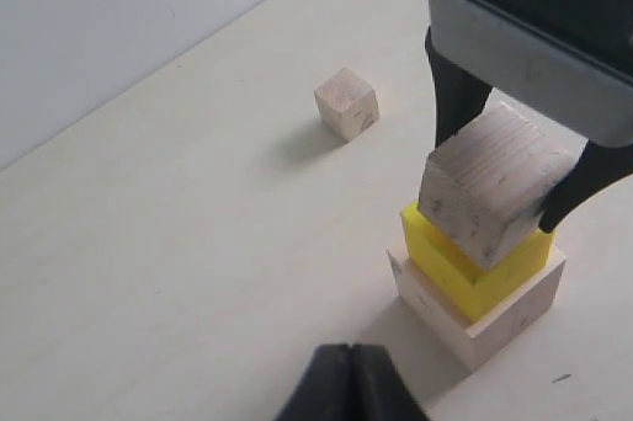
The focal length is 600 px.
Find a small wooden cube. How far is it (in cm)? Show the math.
Position in the image: (347, 105)
Opposite edges: (329, 80), (366, 128)
Size in pixels = √((366 - 329)² + (128 - 80)²) = 61 px
Actual size ≈ 5.3 cm
Distance from the camera = focal length × actual size / size in pixels = 600 × 5.3 / 61 = 52.1 cm
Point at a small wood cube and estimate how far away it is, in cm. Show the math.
Position in the image: (490, 176)
Opposite edges: (445, 233), (540, 131)
Size in pixels = √((540 - 445)² + (233 - 131)²) = 139 px
Actual size ≈ 6.4 cm
Distance from the camera = focal length × actual size / size in pixels = 600 × 6.4 / 139 = 27.6 cm
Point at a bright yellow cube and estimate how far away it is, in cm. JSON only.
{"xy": [473, 289], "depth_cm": 31.4}
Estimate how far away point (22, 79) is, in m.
0.556
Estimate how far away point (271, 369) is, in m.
0.453
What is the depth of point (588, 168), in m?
0.241
